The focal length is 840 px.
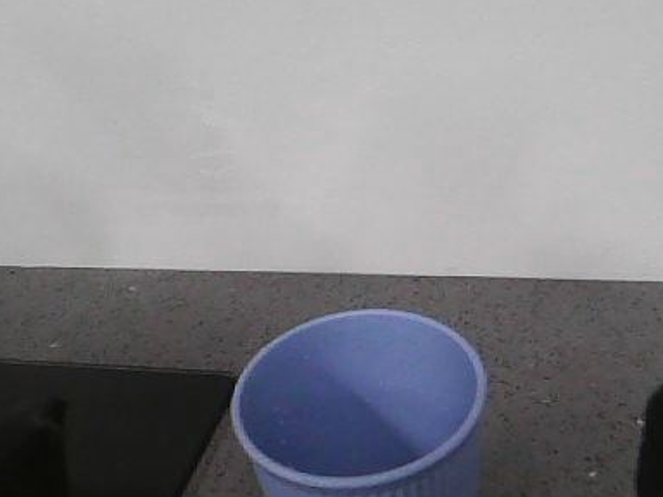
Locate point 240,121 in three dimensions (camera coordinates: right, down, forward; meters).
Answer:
(-0.053, -0.074, 0.494)

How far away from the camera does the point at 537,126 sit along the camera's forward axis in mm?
451

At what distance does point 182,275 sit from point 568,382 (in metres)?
0.260

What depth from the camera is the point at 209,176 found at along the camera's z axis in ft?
1.707

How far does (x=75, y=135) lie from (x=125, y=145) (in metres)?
0.033

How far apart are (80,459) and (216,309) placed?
0.428 feet

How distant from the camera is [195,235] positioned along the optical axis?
54.8 cm

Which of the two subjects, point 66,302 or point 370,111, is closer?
point 370,111

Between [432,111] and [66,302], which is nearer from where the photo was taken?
[432,111]

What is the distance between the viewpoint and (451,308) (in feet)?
1.599

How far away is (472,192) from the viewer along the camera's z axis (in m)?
0.484

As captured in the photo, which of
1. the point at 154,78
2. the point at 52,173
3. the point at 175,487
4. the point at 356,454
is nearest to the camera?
the point at 356,454

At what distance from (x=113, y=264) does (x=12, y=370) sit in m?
0.113

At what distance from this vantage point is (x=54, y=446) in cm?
10.8

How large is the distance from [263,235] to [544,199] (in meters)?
0.176

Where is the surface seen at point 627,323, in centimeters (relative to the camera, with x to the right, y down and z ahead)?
(15.9, 4.0, 45.2)

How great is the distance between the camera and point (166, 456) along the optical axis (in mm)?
409

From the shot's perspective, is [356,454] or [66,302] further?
[66,302]

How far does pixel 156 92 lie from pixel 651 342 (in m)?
0.309

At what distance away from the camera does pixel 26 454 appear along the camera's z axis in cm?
10.1

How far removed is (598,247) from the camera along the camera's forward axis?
1.589ft

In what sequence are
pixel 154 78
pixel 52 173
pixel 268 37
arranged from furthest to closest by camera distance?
pixel 52 173 > pixel 154 78 > pixel 268 37

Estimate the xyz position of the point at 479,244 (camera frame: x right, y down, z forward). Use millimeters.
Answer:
(88, -3, 502)
